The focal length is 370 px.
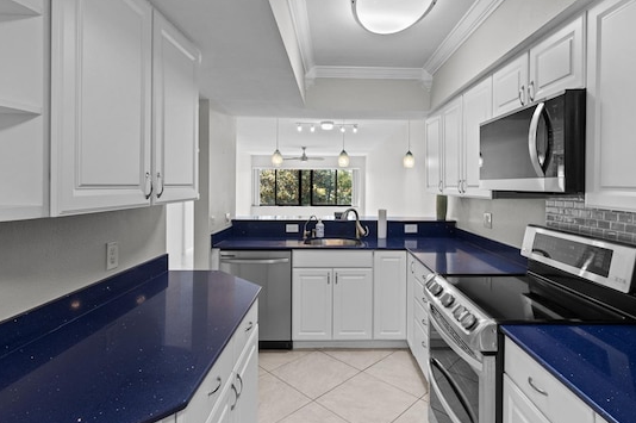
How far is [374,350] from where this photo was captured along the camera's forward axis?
10.9 ft

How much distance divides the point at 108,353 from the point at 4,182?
587 mm

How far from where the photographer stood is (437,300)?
2.00m

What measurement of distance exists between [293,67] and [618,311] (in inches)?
82.9

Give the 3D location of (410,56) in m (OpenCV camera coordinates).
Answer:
(0.76, -1.26, 2.96)

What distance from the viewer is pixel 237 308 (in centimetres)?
168

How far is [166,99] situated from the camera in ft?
5.39

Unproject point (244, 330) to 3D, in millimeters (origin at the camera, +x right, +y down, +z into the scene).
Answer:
(-323, 529, 1700)

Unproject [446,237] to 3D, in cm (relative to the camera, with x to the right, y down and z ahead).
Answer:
(130, 26, 371)

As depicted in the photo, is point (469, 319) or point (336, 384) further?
point (336, 384)

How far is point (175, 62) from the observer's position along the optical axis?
1720mm

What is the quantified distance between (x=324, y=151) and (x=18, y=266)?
919 cm

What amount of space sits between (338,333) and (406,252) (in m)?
0.93

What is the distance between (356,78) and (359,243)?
152 cm

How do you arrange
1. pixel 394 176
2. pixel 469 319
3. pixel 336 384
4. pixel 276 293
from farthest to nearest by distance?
pixel 394 176 → pixel 276 293 → pixel 336 384 → pixel 469 319

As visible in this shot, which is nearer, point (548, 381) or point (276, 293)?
point (548, 381)

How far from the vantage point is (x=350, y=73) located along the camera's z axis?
10.7 ft

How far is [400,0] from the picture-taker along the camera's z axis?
1.39 m

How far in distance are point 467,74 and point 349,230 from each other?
1.94m

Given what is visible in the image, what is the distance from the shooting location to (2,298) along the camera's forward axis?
1.17 meters

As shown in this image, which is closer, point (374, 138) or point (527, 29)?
point (527, 29)

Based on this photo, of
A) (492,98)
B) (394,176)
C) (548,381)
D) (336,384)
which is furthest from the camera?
(394,176)

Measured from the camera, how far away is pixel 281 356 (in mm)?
3238
